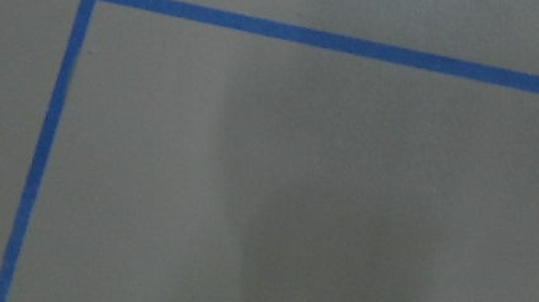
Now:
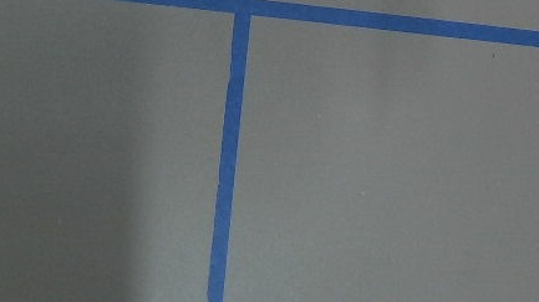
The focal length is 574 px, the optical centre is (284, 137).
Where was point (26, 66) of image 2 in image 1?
[525, 171]
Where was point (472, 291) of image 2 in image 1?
out of view
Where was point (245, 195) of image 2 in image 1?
out of view
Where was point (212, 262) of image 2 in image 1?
out of view
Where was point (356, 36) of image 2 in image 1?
out of view
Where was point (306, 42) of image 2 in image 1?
out of view
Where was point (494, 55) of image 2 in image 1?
out of view
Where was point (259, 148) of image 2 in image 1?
out of view
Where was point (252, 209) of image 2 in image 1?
out of view
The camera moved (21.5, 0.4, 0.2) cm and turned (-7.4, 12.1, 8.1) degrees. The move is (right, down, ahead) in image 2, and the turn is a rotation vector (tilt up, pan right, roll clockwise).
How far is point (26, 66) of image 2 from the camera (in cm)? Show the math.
Match in image 1: (525, 171)
Lens distortion: small
Corrected for the turn = (525, 171) rotated by (7.4, -12.1, -8.1) degrees = (390, 73)
Shift in x = 390 − 26 = 364 px
Pixels from centre = 390 − 284 = 106 px
Depth = (focal length × move right − pixels from centre × move ahead) ÷ shift = (574 × 21.5 − 106 × 0.2) ÷ 364 = (12341 − 21.2) ÷ 364 = 12319.8 ÷ 364 = 33.8 cm
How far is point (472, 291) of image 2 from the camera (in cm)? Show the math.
Match in image 1: out of view, so can't triangulate
Estimated depth ≈ 37.3 cm
